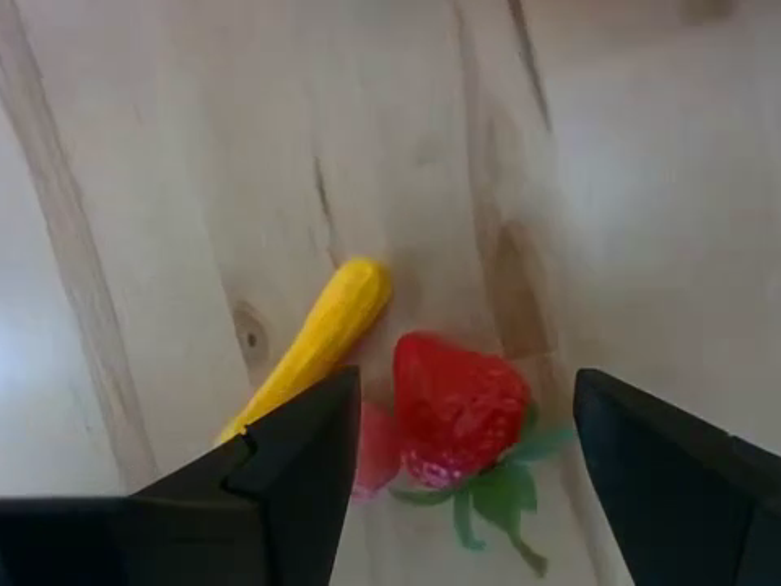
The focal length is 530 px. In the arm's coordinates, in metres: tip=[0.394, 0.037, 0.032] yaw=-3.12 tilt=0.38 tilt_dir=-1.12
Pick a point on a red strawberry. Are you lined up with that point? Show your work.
Red strawberry: pixel (456, 406)
Where the gripper would land: (471, 386)
Gap right in the picture ≈ -0.003 m
Gap up in the picture ≈ -0.004 m
Picture right, in the arm's axes = (cos(yaw), sin(yaw)) = (cos(-3.12), sin(-3.12)) = (-1.000, -0.022)
Picture up, in the arm's axes = (-sin(yaw), cos(yaw)) = (0.022, -1.000)
Move = gap right · picture right + gap up · picture up = -0.003 · (-1.000, -0.022) + (-0.004) · (0.022, -1.000) = (0.003, 0.004) m
New position = tip + move = (0.394, 0.037) + (0.003, 0.004) = (0.397, 0.041) m
Distance to move = √(0.003² + 0.004²) = 0.005 m
Lined up (within 0.02 m)? 0.005 < 0.02, so yes
